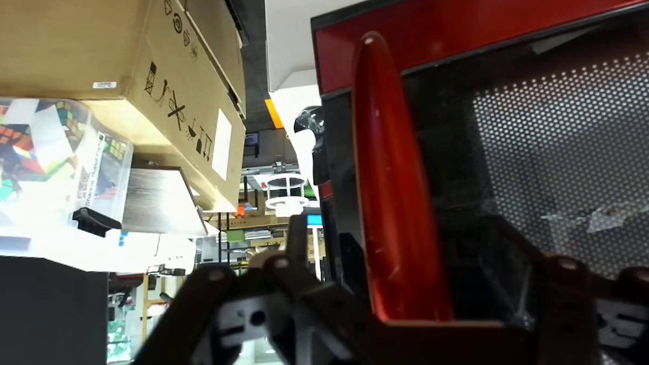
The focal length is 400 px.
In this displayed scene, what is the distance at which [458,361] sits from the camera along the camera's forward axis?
0.08 meters

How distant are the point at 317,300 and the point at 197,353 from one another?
1.14 inches

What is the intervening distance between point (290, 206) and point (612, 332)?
318.6 cm

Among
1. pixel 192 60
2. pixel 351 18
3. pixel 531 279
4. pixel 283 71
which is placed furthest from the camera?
pixel 192 60

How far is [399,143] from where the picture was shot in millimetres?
142

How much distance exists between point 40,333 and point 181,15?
1161 millimetres

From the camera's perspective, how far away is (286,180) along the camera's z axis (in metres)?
3.16

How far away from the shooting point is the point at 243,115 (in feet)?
5.26

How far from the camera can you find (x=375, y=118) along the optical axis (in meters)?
0.15

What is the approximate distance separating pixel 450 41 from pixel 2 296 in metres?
1.51

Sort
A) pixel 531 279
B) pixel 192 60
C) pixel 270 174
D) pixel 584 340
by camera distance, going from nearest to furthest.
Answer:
1. pixel 584 340
2. pixel 531 279
3. pixel 192 60
4. pixel 270 174

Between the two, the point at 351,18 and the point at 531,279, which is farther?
the point at 351,18

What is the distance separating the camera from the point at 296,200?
324.9 centimetres

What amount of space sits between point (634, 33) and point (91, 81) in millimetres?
893

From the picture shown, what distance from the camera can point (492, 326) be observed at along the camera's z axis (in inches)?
3.75

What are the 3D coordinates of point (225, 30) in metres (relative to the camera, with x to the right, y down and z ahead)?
(-0.359, -0.553, 1.446)

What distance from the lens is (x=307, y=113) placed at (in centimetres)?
38.5

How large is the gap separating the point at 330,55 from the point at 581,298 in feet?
0.48

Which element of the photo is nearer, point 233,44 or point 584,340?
point 584,340

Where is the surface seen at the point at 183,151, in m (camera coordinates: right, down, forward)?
(-0.372, -0.083, 1.048)

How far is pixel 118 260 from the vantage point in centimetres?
123.3

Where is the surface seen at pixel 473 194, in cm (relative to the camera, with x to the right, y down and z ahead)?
(6.4, 0.5, 17.1)

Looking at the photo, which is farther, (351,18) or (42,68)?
(42,68)
